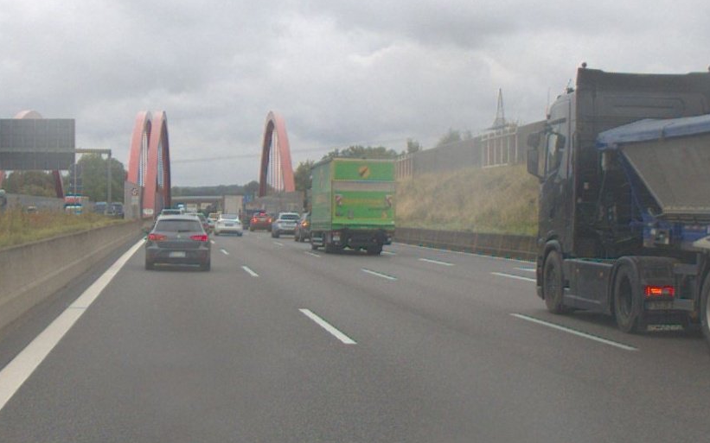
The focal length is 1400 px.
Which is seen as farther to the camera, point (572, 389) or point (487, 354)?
point (487, 354)

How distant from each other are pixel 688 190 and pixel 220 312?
726 centimetres

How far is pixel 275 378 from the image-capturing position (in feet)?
42.4

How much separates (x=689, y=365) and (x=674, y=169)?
4321 millimetres

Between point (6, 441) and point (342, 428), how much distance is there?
247cm

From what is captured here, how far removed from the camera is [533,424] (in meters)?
10.7

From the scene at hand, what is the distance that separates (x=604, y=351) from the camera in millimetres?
17081

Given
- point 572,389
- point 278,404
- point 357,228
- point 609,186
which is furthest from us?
point 357,228

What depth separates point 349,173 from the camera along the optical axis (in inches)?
2170

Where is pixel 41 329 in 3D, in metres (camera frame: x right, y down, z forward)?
(-4.05, 1.34, 17.78)

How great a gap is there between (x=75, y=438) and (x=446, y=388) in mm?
4493

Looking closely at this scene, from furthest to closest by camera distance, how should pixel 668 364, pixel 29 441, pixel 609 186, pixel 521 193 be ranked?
pixel 521 193 → pixel 609 186 → pixel 668 364 → pixel 29 441

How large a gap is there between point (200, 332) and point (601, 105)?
769 cm

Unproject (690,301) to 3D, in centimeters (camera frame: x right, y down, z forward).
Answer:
(430, 98, 1860)

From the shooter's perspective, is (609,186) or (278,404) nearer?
(278,404)

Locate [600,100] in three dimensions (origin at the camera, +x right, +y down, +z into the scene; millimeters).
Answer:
(3753, -1784, 22015)

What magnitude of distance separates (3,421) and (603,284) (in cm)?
1323

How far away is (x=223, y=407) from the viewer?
1104cm

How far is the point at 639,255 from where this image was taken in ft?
74.6

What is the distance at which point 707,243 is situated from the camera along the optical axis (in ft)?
62.3

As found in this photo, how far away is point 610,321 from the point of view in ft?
73.5

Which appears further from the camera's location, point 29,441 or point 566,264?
point 566,264

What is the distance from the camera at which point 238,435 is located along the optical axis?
383 inches
